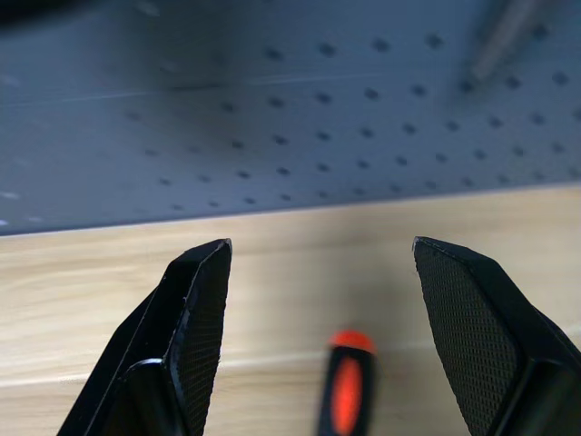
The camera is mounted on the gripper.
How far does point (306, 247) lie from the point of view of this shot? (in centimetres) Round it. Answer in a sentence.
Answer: Point (306, 247) is at a depth of 25 cm.
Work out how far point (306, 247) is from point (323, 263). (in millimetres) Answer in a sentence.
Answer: The straight-line distance between point (306, 247) and point (323, 263) is 17 mm.
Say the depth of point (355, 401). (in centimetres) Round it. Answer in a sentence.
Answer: The z-distance from the camera to point (355, 401) is 18 cm.
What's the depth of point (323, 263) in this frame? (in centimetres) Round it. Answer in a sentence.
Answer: Relative to the camera, point (323, 263) sits at a depth of 24 cm.
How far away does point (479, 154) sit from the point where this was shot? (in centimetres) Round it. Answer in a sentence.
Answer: From where the picture was taken, point (479, 154) is about 26 cm away.
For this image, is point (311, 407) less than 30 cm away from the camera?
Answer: yes
